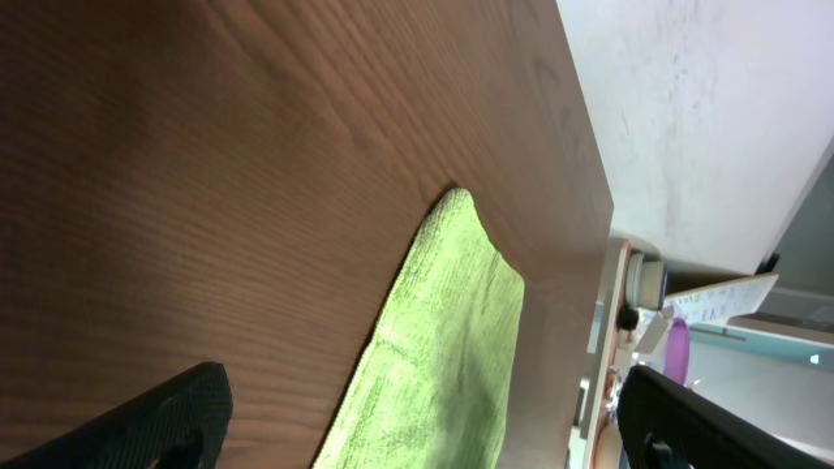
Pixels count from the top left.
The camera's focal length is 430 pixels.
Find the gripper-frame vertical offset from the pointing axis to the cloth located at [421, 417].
0.24 meters down.
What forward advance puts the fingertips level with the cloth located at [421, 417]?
0.19 meters forward.
